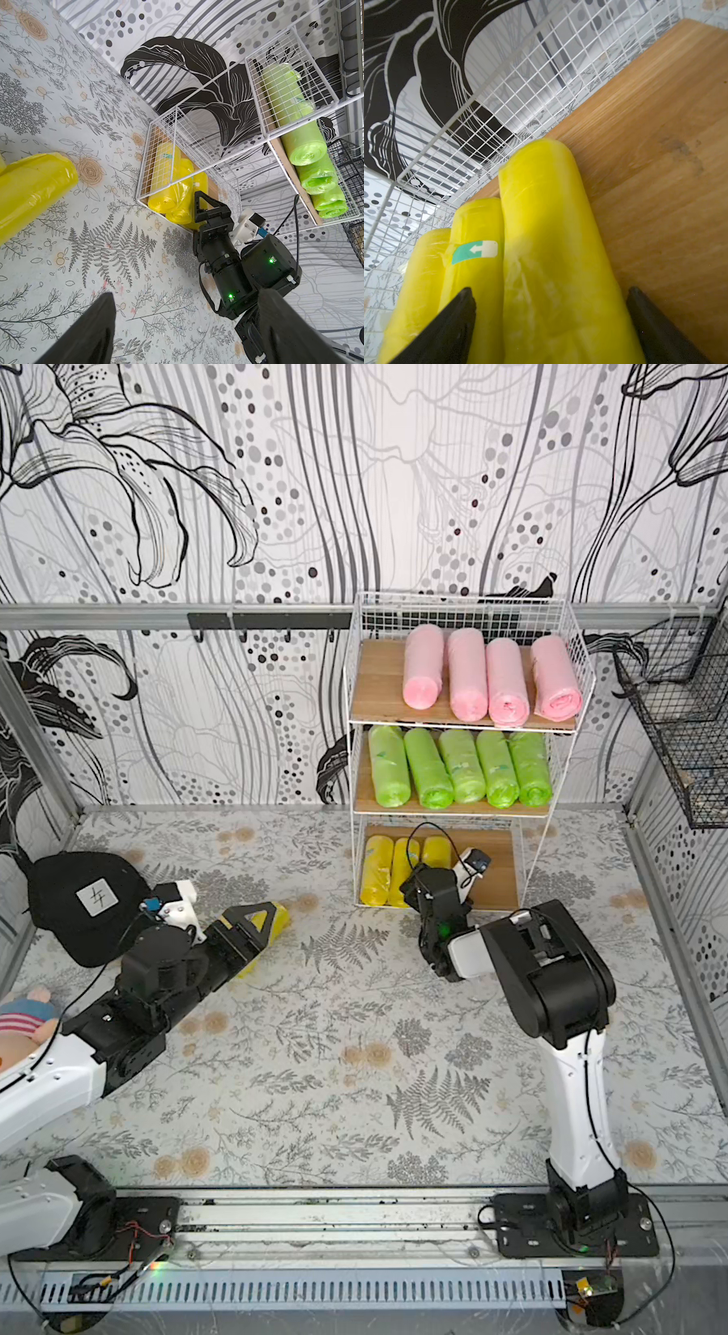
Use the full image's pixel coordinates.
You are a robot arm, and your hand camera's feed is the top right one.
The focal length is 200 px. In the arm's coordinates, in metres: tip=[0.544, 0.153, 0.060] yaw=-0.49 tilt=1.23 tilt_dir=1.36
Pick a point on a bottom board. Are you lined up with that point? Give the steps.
Bottom board: at (703, 189)
Going straight down, the gripper lands at: (551, 298)
Offset right in the image ≈ 0.074 m
Offset up in the image ≈ 0.042 m
Image right, in the arm's axes = (cos(yaw), sin(yaw)) = (cos(-0.49), sin(-0.49)) = (0.882, -0.471)
Image up, in the arm's axes = (-sin(yaw), cos(yaw)) = (0.471, 0.882)
Move = offset right * image right + offset up * image up = 0.074 * (0.882, -0.471) + 0.042 * (0.471, 0.882) = (0.085, 0.002) m
Target = tip + move = (0.544, 0.153) + (0.085, 0.002) = (0.629, 0.155) m
Length of the move = sqrt(0.085^2 + 0.002^2) = 0.085 m
Lined up (within 0.02 m)? 0.085 >= 0.02, so no
